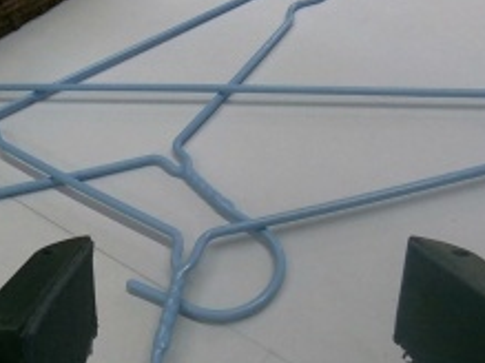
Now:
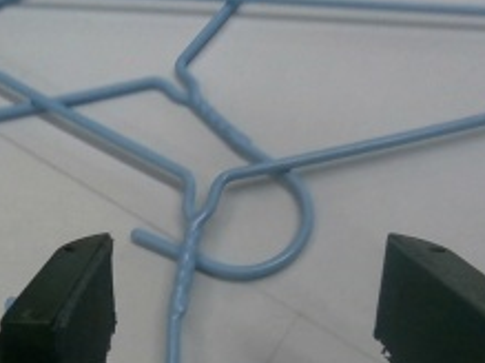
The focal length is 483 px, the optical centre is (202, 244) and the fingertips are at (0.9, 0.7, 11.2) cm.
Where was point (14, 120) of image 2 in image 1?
[35, 192]
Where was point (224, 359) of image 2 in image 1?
out of view
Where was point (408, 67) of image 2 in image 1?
[372, 140]
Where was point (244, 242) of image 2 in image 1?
[224, 290]
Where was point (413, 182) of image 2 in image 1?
[375, 237]
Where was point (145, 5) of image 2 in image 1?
[150, 98]
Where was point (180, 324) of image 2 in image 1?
[162, 358]
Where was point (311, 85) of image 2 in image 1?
[287, 157]
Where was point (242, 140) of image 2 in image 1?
[226, 204]
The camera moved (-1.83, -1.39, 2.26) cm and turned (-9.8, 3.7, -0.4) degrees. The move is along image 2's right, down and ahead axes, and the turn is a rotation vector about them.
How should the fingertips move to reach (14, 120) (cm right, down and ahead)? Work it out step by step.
In image 1: (35, 192)
Lens distortion: small
Without the rotation = (35, 192) rotated by (9.8, -3.7, 0.4) degrees = (-7, 102)
Parallax in x = -7 − 14 = -21 px
Pixels from centre = -7 − 202 = -209 px
Depth = (focal length × move right − pixels from centre × move ahead) / parallax = (483 × (-1.83) − (-209) × 2.26) / (-21) = (-883.89 − (-472.34)) / (-21) = -411.55 / (-21) = 19.6 cm
Right of the camera = (x − centre x) × depth / focal length = (14 − 202) × 19.6 / 483 = -7.6 cm
Down from the camera = (y − centre y) × depth / focal length = (120 − 244) × 19.6 / 483 = -5.0 cm
Offset = (right, down, depth) − fingertips = (-7.6, -5.0, 19.6) − (0.9, 0.7, 11.2) = (-8.5, -5.7, 8.4) cm
Would closing now pinch that exact spot? no
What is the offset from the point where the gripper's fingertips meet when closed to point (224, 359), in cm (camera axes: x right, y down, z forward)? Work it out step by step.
In image 1: out of view, so can't triangulate
Depth by eye ≈ 14.9 cm
Right of the camera = (x − centre x) × depth / focal length = (224 − 202) × 14.9 / 483 = 0.7 cm
Down from the camera = (y − centre y) × depth / focal length = (359 − 244) × 14.9 / 483 = 3.5 cm
Offset = (right, down, depth) − fingertips = (0.7, 3.5, 14.9) − (0.9, 0.7, 11.2) = (-0.2, 2.8, 3.7) cm
Would closing now pinch that exact spot? no
